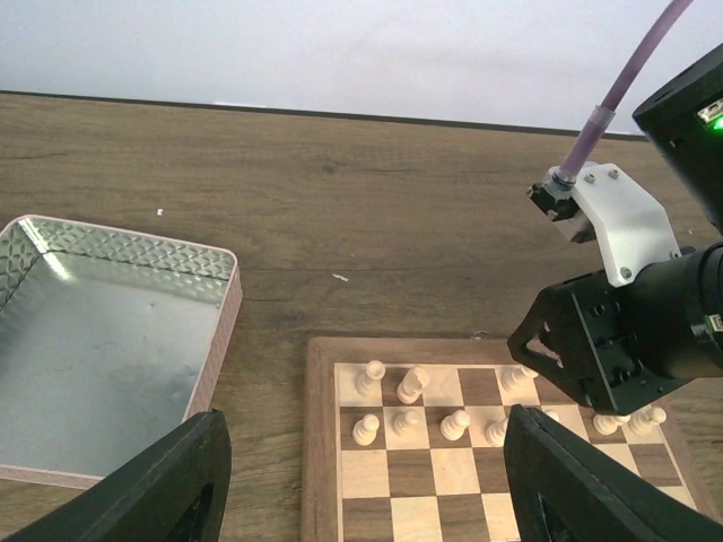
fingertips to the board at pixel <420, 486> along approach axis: 13.2 cm
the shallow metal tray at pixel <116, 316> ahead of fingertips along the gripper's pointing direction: 23.0 cm
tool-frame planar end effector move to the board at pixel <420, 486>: right 3.5 cm, down 17.5 cm
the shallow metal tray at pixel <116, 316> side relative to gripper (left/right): left
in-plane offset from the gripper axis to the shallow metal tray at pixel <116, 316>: left 19.8 cm, down 10.5 cm
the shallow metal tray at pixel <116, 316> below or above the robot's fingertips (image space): above
